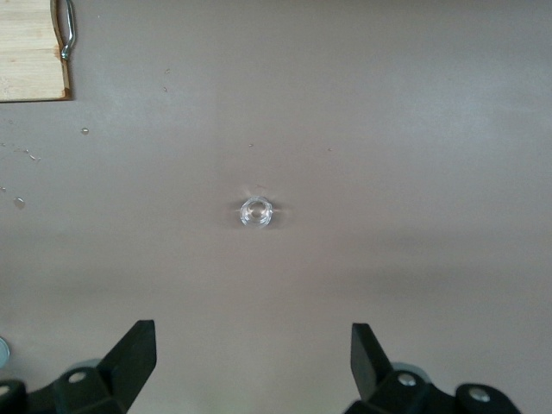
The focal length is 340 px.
Q1. Give an estimate of the distance between the spot at pixel 16,292 and the spot at pixel 297,176.
A. 113.0 cm
B. 55.2 cm
C. 472.7 cm
D. 231.1 cm
A1. B

Q2. How far into the scene is the spot at pixel 349,162, counting from the camera?
A. 57.0 cm
B. 34.4 cm
A2. A

Q3. Depth to the spot at pixel 141,151, please.
A. 120.9 cm
B. 26.2 cm
C. 56.3 cm
D. 12.2 cm
A3. C

